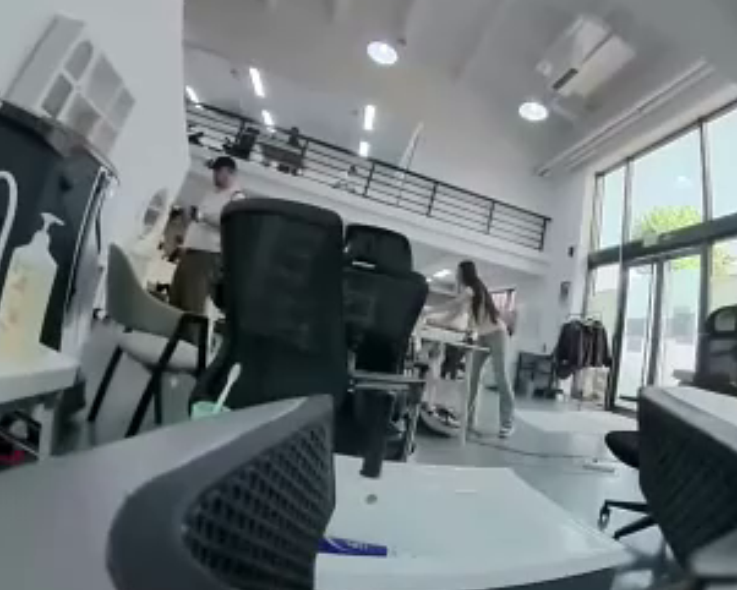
In three-dimensional space, how far apart are pixel column 383, row 52 and pixel column 439, row 405, in meters? Format: JSON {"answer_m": 5.11}
Judging from the image, how far is pixel column 527, row 74 from pixel column 547, row 106, in meters? Format: JSON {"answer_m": 0.74}
Find the distance between pixel column 439, row 405 and the camera. Use meters. Format: JSON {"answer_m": 3.31}
